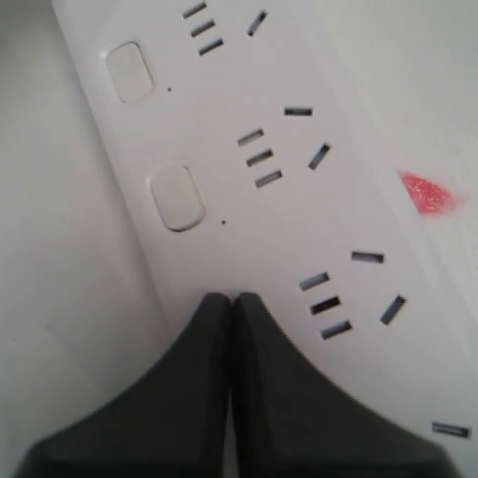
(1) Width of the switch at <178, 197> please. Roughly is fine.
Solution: 12 mm
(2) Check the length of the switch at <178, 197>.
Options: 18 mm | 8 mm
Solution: 18 mm
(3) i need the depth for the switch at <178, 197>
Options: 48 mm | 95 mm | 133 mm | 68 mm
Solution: 133 mm
